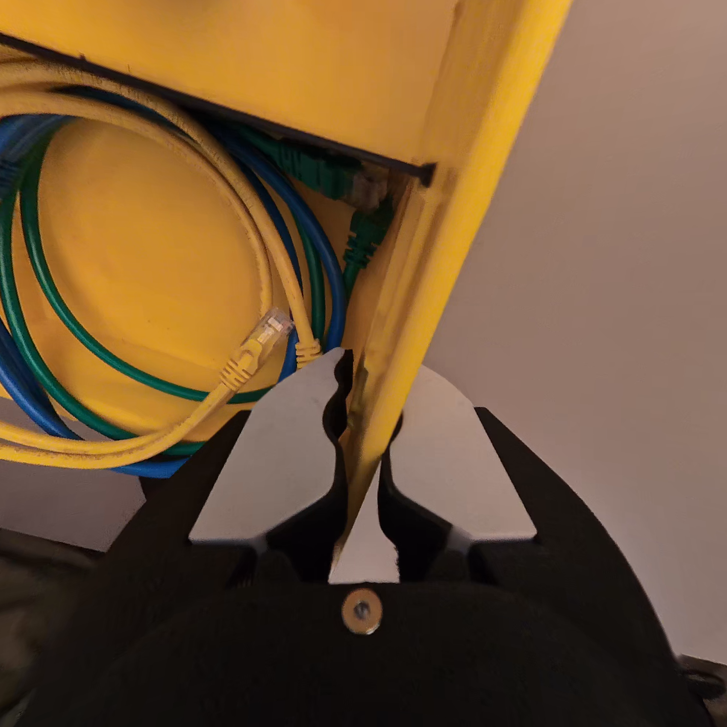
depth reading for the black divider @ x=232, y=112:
9.4 cm
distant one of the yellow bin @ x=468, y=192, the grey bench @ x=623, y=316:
The grey bench
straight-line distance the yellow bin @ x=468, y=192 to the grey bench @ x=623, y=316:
13.7 cm
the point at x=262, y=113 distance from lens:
13.1 cm
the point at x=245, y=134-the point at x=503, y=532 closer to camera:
The point at x=503, y=532
